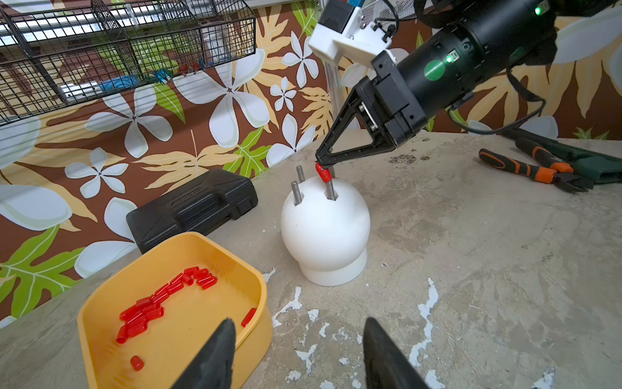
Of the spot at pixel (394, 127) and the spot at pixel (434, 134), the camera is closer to the spot at pixel (394, 127).
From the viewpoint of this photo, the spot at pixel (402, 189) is 45 cm away.
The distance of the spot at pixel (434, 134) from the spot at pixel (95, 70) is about 74 cm.
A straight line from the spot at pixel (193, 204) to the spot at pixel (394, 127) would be 41 cm long.
